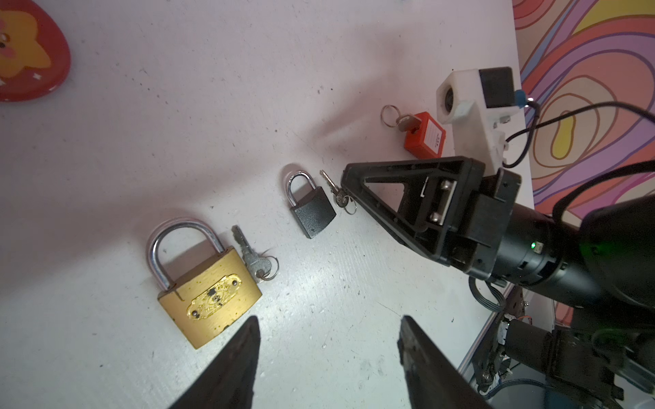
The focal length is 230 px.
**Taking the camera as the origin, where is the black lock? Express it as x, y, z in cm along x forward, y left, z up.**
(18.7, 1.2, -0.9)

**Using the camera's axis convention (x forward, y left, z up), give the vector in cm that goes from the gripper's fingertips to the key.**
(7.4, 5.7, 1.3)

